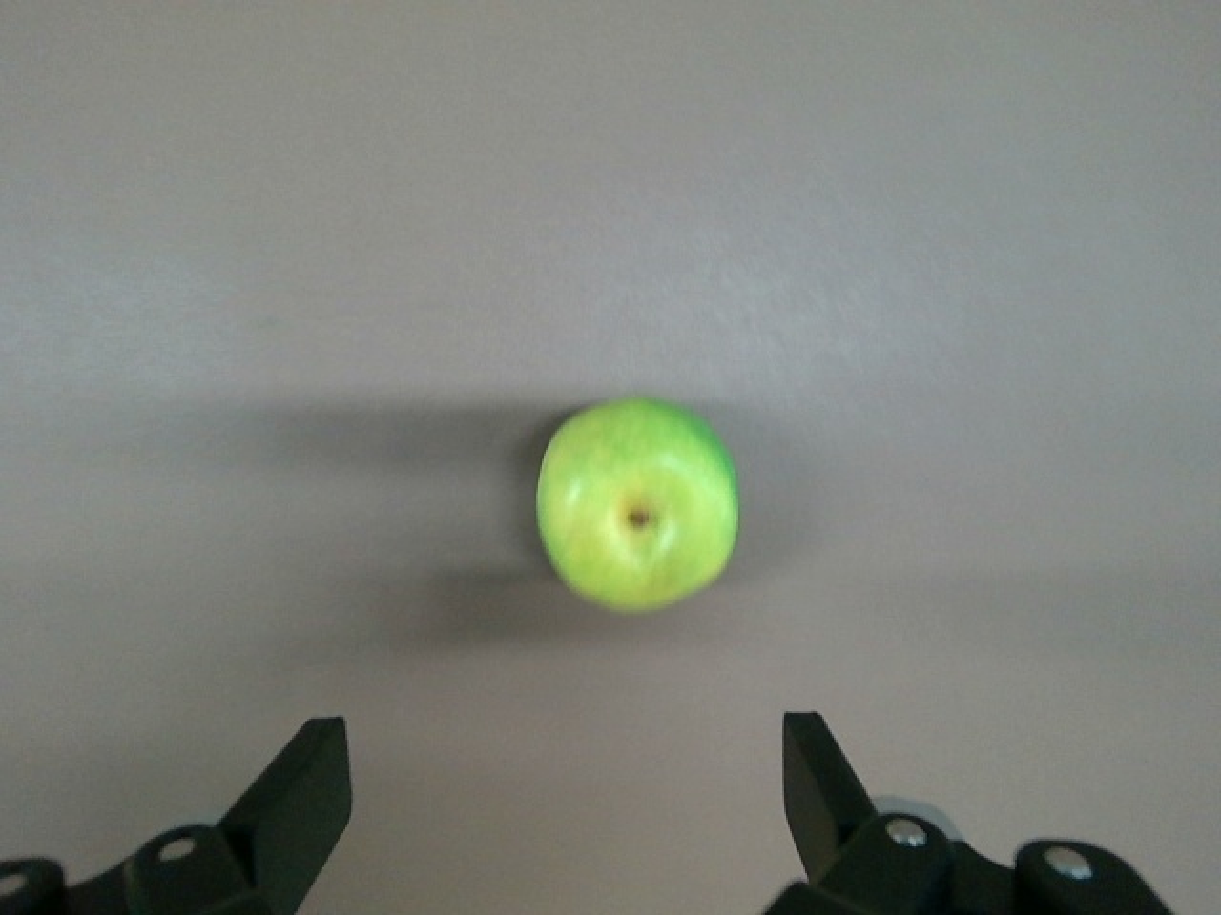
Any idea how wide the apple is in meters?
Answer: 0.08 metres
